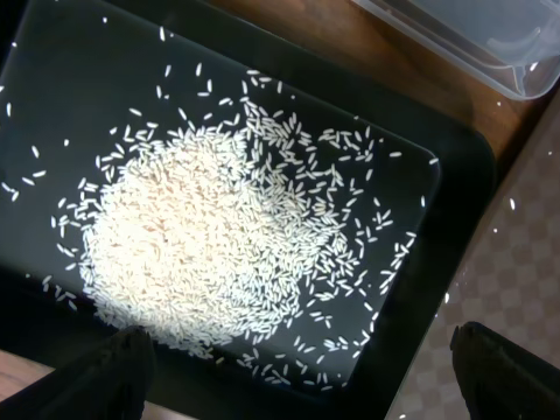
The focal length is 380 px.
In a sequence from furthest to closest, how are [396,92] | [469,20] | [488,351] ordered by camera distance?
1. [469,20]
2. [396,92]
3. [488,351]

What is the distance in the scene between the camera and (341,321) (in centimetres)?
22.7

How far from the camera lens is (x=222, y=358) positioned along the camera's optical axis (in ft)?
0.747

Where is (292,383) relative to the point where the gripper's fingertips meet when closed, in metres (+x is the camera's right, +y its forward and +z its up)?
(0.003, 0.135, -0.072)

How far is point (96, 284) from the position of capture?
22.2cm

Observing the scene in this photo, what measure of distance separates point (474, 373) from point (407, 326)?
0.138 metres

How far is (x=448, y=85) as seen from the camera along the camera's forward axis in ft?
0.711

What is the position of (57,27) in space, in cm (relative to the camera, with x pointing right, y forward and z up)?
(-12.0, 21.0, 9.9)

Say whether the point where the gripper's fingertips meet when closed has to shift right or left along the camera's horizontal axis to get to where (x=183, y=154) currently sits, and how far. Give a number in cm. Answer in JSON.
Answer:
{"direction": "left", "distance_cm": 5.8}

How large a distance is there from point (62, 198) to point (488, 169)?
22.8 cm

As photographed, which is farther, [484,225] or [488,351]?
[484,225]

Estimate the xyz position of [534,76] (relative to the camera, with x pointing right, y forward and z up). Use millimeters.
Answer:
(148, 211, 78)

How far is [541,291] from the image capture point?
22.6 centimetres

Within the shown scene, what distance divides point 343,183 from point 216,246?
0.268ft

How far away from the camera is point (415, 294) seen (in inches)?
8.45

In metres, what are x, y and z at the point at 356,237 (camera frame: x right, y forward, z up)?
(0.045, 0.222, -0.016)

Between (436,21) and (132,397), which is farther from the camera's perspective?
(436,21)

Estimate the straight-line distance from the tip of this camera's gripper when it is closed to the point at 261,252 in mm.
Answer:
127

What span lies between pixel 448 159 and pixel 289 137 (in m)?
0.092

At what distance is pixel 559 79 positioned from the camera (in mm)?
215

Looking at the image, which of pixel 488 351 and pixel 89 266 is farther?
pixel 89 266

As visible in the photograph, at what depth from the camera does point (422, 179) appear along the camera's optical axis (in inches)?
8.64

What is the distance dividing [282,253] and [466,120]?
0.134 m

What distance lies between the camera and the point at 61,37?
0.211 m

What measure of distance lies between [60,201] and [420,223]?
207 millimetres

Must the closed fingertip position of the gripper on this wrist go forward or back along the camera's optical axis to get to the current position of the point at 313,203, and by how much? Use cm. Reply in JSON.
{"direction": "forward", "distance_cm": 12.4}

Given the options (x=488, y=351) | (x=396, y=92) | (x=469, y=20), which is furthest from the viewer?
(x=469, y=20)
